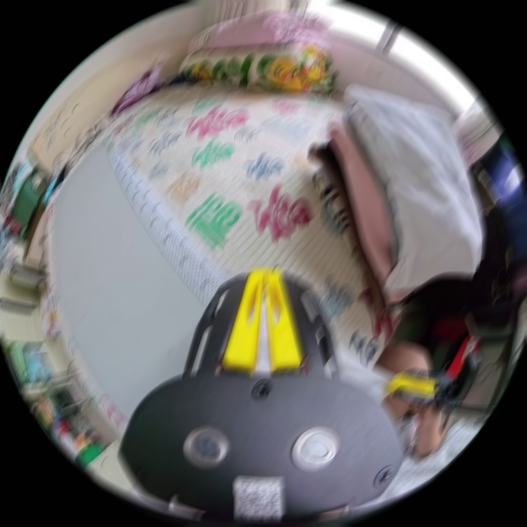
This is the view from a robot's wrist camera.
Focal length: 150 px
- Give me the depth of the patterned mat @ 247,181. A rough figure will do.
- 317 millimetres
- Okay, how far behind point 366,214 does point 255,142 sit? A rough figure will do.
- 115 millimetres
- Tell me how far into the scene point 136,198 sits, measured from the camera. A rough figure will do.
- 286 millimetres
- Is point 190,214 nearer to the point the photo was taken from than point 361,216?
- no
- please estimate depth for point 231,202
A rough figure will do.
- 305 millimetres
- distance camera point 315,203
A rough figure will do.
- 320 millimetres
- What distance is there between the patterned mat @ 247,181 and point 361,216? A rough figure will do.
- 253 millimetres
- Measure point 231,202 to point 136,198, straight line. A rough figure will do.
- 262 millimetres
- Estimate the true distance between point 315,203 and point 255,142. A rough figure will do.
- 253 millimetres
